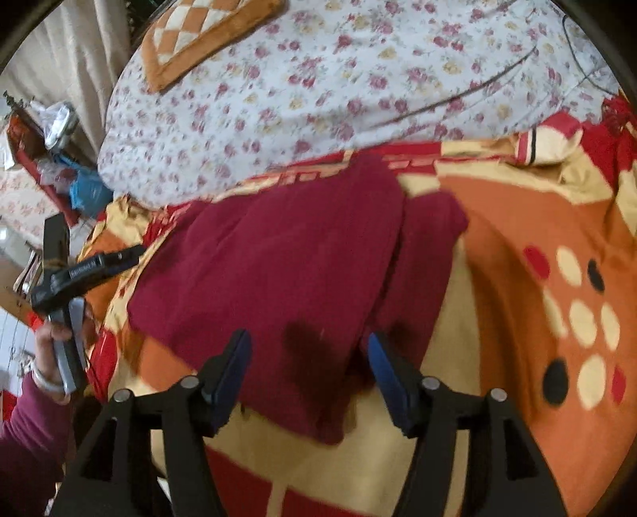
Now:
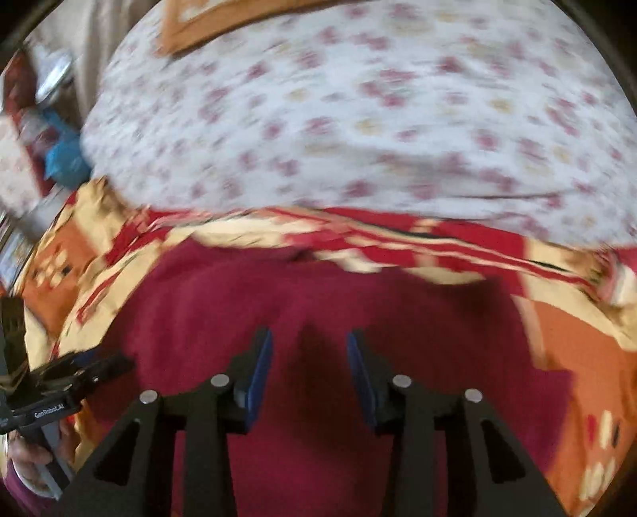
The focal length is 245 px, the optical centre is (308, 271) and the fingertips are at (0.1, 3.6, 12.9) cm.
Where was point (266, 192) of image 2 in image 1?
[245, 168]
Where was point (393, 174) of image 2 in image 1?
[319, 129]
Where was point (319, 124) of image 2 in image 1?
[267, 112]
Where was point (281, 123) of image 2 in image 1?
[245, 119]
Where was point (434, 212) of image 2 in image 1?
[356, 145]
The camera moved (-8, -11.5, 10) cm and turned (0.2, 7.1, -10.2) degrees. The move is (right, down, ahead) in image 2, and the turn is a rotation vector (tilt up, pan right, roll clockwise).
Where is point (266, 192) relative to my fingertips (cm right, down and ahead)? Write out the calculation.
In image 1: (245, 168)
Lens distortion: too large to triangulate
Depth ~ 32.3 cm
Right of the camera ~ -5.7 cm
Down from the camera ~ -10.9 cm
From the fingertips = (right, down, depth) - fingertips = (-5.7, -10.9, 32.3) - (0.1, 3.6, 12.9) = (-5.8, -14.5, 19.4) cm
Between the fingers? no
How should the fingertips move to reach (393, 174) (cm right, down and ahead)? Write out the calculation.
In image 1: (319, 129)
Lens distortion: noticeable, but triangulation still works here
Corrected for the turn = (319, 129) rotated by (-0.2, -7.1, 10.2) degrees = (314, 132)
Disparity in x = 314 - 393 = -79 px
Pixels from centre = 314 - 308 = 6 px
Depth = (focal length * move right - pixels from centre * move ahead) / disparity = (245 * (-8) - 6 * 10) / (-79) = (-1960 - 60) / (-79) = -2020 / (-79) = 25.6 cm
Right of the camera ~ 9.9 cm
Down from the camera ~ -11.3 cm
From the fingertips = (right, down, depth) - fingertips = (9.9, -11.3, 25.6) - (0.1, 3.6, 12.9) = (9.8, -14.9, 12.7) cm
Between the fingers? no
